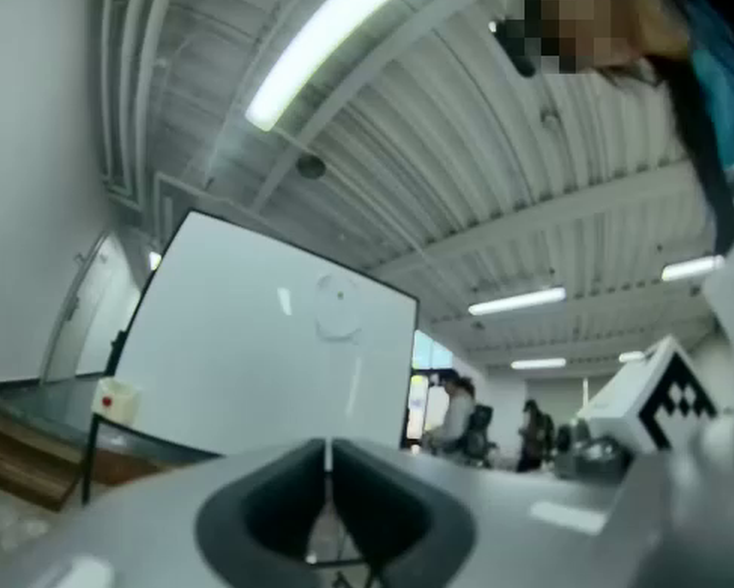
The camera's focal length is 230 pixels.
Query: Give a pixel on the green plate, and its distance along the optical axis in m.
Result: I can't tell, because I don't see any green plate.
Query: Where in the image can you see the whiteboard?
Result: x=266, y=364
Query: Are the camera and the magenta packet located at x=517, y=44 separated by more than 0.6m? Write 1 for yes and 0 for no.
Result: I can't answer that: there isn't a magenta packet in the photo.
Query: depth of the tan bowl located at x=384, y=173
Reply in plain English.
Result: No tan bowl in view, so I can't say.
